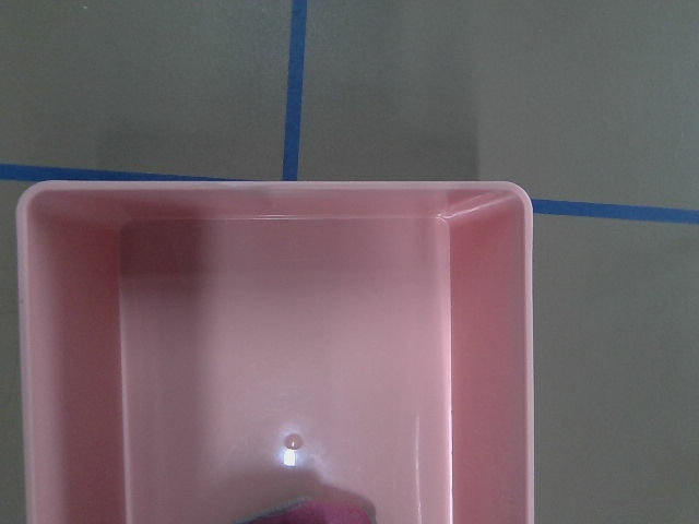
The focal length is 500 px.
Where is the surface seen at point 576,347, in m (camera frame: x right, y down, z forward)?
(0.164, 0.063, 0.367)

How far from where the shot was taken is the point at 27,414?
0.759 ft

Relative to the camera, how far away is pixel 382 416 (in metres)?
0.350

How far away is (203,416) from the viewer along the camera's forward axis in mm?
337

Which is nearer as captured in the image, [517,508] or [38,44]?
[517,508]

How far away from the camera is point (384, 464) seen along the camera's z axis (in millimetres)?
350

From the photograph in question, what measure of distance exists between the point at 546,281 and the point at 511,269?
109mm

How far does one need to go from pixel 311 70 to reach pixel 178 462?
0.910 ft

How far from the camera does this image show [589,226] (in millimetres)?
365

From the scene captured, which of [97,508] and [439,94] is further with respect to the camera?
[439,94]

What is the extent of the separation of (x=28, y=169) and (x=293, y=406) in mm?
232

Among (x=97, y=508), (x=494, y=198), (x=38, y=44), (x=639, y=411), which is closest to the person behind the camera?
(x=494, y=198)

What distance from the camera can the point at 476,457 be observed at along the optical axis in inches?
12.50

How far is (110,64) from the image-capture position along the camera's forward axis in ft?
1.077

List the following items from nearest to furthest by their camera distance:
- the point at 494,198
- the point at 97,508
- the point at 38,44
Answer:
the point at 494,198
the point at 97,508
the point at 38,44

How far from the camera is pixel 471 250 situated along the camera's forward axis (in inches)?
12.60

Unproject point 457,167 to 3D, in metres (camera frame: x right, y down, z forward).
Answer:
(0.074, -0.065, 0.354)

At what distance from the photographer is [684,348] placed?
0.376 metres

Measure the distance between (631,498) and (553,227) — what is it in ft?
0.694

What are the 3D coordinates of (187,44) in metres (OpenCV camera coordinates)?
(-0.108, -0.143, 0.333)

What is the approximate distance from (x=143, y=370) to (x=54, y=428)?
84 mm

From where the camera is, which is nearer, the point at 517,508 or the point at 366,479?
the point at 517,508

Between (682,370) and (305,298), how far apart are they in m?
0.286
